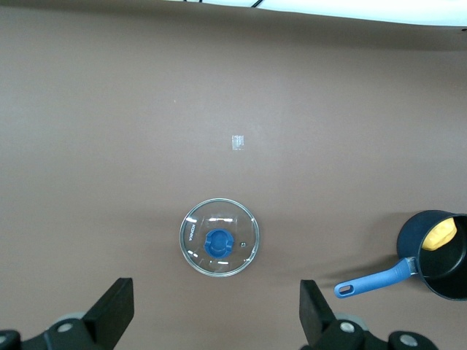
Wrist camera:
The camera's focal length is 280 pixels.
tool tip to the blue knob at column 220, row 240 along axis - 40 cm
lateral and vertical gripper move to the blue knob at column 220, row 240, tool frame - left by 2 cm, down by 10 cm
